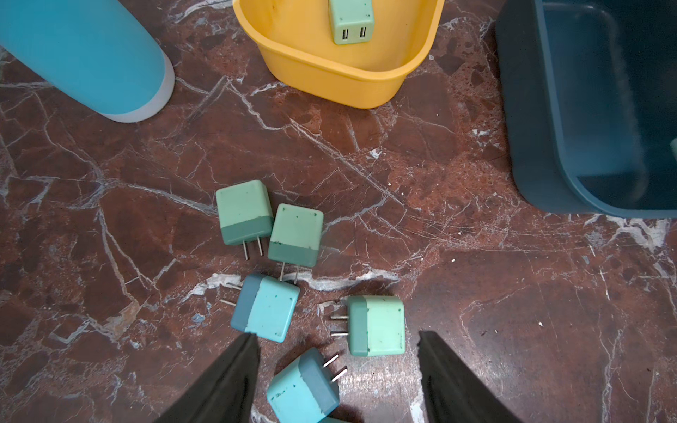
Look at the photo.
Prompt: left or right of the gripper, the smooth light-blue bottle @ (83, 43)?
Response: It's left for the smooth light-blue bottle @ (83, 43).

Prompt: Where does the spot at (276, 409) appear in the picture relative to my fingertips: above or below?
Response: In the picture, the spot at (276, 409) is below the fingertips.

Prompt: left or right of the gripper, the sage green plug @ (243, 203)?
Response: It's left for the sage green plug @ (243, 203).

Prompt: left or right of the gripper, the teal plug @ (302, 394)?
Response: It's left for the teal plug @ (302, 394).

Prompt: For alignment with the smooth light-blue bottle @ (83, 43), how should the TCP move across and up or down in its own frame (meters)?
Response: You'd move 0.176 m left and 0.111 m up.

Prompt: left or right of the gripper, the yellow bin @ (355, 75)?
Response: It's right for the yellow bin @ (355, 75).

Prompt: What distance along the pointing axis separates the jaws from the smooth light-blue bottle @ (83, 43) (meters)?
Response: 0.134 m ahead.

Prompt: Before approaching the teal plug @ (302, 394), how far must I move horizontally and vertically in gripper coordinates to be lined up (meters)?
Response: You'd move 0.027 m left and 0.113 m down.

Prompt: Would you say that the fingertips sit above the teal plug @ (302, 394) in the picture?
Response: Yes.

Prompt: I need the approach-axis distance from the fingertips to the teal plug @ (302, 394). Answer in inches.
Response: Estimated 1.6 in.

